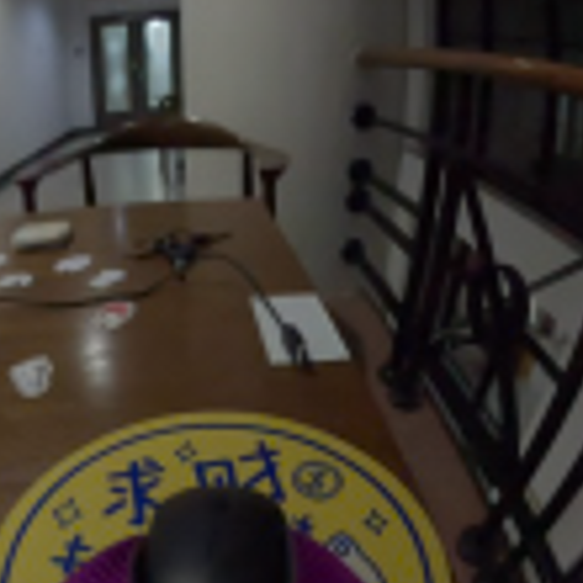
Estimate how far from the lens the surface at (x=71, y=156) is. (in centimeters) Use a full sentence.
The surface at (x=71, y=156) sits 112.7 centimeters from the camera.
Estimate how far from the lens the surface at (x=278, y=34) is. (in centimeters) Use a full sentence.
The surface at (x=278, y=34) sits 132.1 centimeters from the camera.
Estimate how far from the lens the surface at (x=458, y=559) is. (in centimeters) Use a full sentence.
The surface at (x=458, y=559) sits 78.1 centimeters from the camera.
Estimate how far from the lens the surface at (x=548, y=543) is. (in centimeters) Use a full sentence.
The surface at (x=548, y=543) sits 60.6 centimeters from the camera.
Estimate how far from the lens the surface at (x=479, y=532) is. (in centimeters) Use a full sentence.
The surface at (x=479, y=532) sits 77.7 centimeters from the camera.
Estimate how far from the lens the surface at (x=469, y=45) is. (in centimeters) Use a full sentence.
The surface at (x=469, y=45) sits 480.4 centimeters from the camera.
